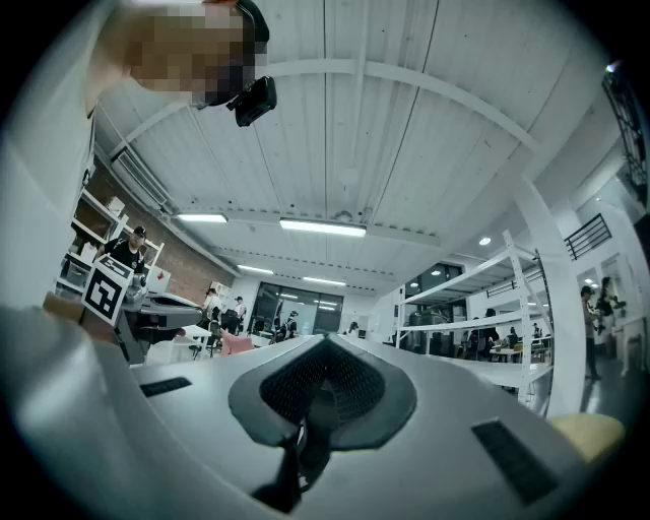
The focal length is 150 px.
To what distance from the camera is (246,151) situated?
140.3 cm

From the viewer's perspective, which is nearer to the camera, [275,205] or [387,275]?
[275,205]

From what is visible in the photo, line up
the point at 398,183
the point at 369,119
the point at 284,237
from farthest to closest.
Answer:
1. the point at 284,237
2. the point at 398,183
3. the point at 369,119

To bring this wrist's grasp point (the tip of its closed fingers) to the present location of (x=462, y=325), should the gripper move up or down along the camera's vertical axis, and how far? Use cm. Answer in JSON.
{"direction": "down", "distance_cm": 47.4}

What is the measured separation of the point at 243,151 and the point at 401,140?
1.65m

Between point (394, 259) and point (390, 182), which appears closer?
point (390, 182)

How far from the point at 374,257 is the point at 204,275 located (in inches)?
203.12

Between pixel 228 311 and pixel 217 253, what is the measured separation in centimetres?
183.0

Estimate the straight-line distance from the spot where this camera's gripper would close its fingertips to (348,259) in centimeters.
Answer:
347.5

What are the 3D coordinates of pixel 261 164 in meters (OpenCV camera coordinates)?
(-0.742, -1.118, 1.556)

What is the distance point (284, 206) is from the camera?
7.275 ft

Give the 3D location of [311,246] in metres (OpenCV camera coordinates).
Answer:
(-0.289, -0.278, 3.246)

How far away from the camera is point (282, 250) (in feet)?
12.12

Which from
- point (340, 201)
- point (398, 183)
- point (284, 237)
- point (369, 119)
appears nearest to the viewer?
point (369, 119)

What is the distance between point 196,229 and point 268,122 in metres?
3.66

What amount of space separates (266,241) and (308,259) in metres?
1.15

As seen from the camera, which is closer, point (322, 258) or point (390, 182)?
point (390, 182)

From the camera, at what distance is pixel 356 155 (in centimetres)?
133.3

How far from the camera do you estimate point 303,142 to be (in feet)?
4.20

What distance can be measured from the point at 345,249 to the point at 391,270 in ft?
4.79

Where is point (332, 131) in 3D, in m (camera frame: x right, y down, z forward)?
(0.070, -1.151, 1.146)

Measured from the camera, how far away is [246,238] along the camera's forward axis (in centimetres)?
342.8

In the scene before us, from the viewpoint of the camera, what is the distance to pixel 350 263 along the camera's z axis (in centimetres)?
371.6

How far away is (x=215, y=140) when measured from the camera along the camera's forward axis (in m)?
1.25

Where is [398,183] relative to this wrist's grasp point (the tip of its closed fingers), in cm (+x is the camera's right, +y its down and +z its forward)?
(82.7, -89.9, 140.3)

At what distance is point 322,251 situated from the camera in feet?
11.09

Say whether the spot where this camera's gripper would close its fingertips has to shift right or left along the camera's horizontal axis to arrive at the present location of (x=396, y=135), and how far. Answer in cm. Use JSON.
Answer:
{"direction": "right", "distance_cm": 63.7}
